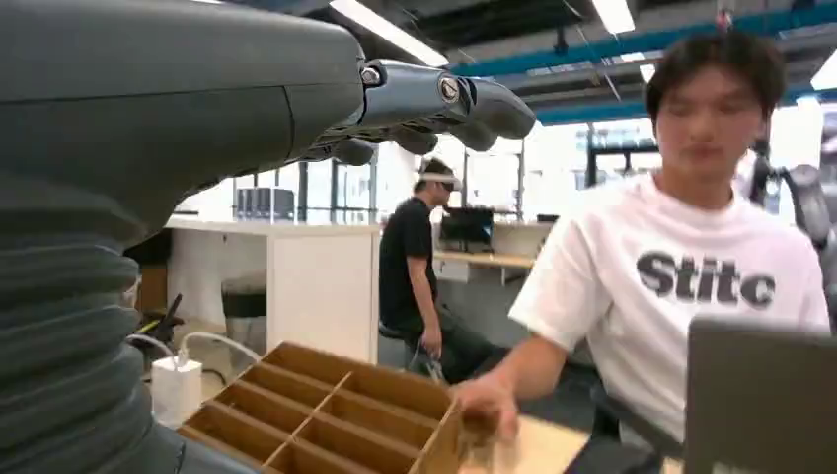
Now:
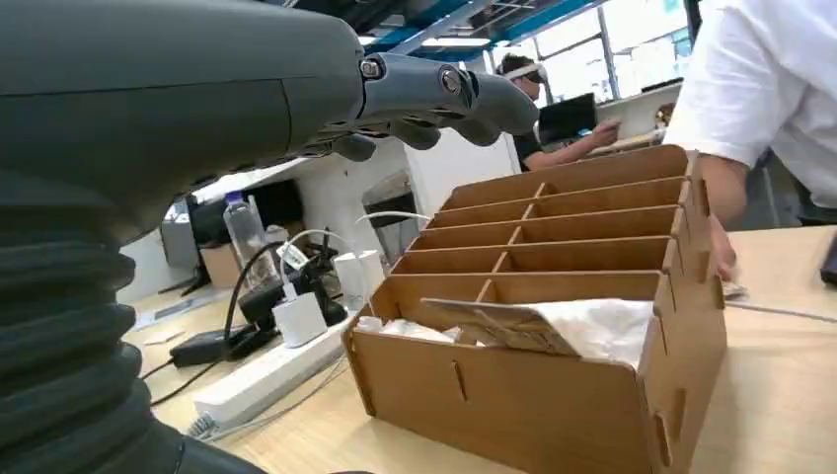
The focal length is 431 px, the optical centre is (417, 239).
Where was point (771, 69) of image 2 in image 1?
[593, 278]
